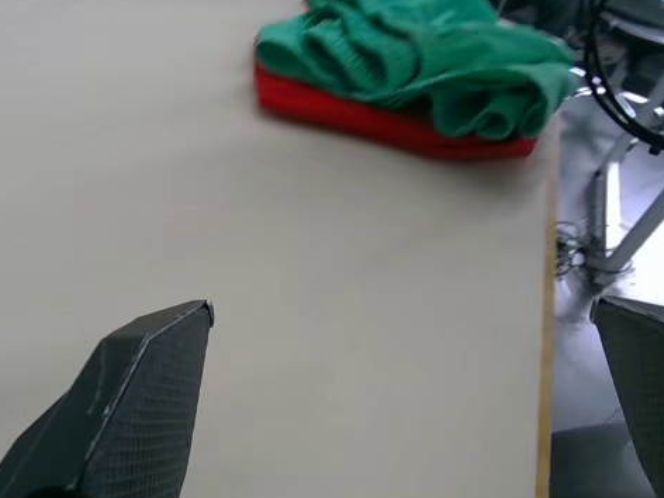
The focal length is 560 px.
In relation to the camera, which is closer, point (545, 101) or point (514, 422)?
point (514, 422)

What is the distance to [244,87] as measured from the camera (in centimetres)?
37.1

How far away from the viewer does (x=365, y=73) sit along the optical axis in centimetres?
36.8

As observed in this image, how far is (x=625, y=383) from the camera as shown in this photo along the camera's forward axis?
9.0 cm

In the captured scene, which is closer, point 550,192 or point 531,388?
point 531,388

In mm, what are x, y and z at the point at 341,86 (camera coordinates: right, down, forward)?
(6, -107, 369)

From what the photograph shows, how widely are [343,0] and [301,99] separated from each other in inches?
3.97

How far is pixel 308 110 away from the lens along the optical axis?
0.36 m

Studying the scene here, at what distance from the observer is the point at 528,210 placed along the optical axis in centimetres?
33.9

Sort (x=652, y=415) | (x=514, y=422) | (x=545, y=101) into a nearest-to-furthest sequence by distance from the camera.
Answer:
(x=652, y=415)
(x=514, y=422)
(x=545, y=101)

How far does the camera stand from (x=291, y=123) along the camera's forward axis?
35.3 centimetres

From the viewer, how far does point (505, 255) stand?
30.4cm

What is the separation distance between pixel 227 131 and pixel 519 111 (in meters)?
0.18

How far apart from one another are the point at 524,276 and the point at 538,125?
108 mm

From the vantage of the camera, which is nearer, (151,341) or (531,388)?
(151,341)

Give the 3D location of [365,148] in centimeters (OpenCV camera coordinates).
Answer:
(2.1, -6.3, 35.0)

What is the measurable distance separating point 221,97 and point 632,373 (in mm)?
316

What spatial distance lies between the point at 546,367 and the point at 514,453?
0.172 feet

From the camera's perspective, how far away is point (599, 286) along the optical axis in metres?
1.36

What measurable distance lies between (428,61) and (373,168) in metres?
0.09

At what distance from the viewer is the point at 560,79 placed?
35.3cm

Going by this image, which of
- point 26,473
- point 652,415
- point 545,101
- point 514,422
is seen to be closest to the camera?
point 26,473

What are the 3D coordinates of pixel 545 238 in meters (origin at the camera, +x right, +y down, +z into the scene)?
(0.125, -0.006, 0.322)
